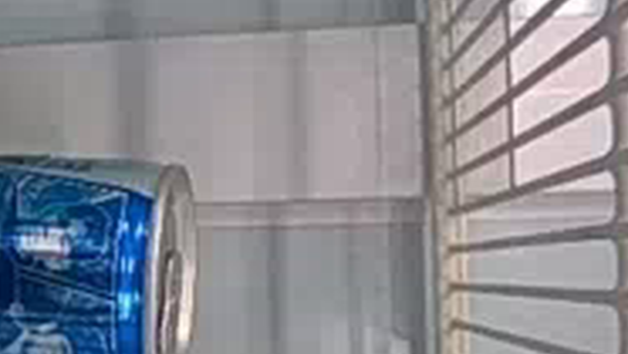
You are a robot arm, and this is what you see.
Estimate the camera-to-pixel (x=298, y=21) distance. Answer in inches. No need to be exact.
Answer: 15
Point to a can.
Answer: (x=15, y=278)
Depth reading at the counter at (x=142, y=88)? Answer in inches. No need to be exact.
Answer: no counter visible
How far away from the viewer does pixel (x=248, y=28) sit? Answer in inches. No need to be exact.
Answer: 15
